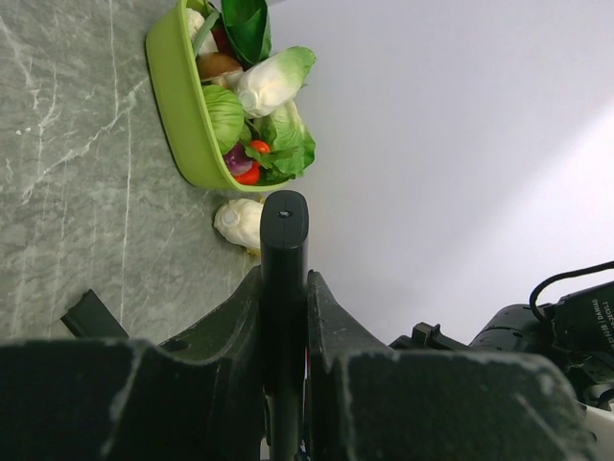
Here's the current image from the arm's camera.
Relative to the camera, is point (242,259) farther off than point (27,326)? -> yes
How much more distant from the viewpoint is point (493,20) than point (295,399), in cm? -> approx. 59.5 cm
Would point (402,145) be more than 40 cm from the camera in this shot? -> yes
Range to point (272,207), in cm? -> approx. 11.2 cm
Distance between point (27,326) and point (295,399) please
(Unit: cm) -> approx. 26.2 cm
